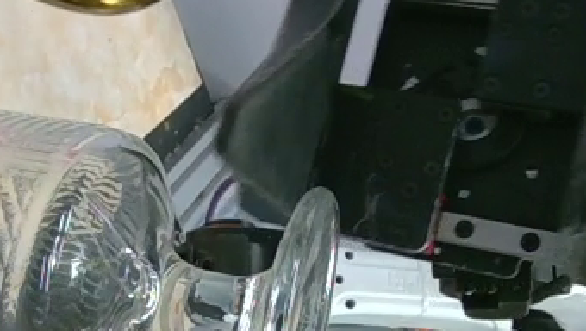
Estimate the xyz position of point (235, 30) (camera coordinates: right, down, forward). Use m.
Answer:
(-0.061, -0.139, 0.804)

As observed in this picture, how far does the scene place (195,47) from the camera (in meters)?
0.83

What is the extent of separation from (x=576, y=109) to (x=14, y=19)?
42.2cm

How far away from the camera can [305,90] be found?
0.21 meters

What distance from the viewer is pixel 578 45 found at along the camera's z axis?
9.32 inches

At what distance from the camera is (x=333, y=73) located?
0.23m

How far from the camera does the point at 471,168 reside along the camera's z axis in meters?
0.24

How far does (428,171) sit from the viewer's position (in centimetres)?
23.6

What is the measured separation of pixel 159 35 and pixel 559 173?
0.53 metres

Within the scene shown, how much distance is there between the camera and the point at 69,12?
59.0cm

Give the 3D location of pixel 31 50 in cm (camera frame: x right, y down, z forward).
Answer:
(-18.8, -8.1, 54.5)

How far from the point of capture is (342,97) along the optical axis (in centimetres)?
25.0

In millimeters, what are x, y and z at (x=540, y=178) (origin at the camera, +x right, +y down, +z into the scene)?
(78, 5, 238)

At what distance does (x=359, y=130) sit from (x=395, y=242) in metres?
0.04

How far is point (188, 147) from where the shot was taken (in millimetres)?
729
